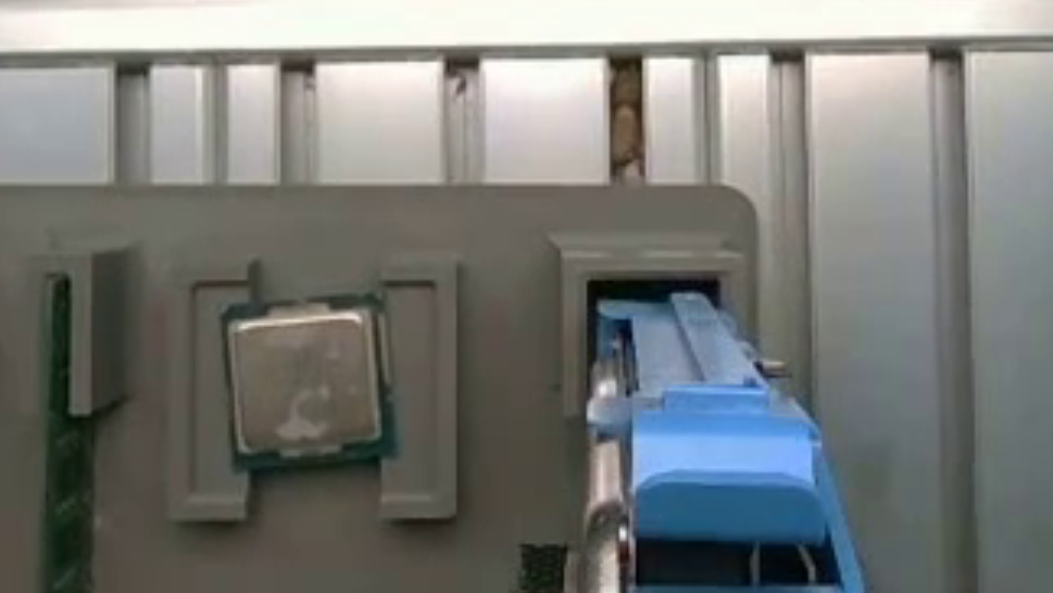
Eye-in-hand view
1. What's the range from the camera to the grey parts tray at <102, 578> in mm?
298 mm.
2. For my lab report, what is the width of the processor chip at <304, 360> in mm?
35 mm.
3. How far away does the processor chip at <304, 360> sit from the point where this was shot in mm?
289 mm.
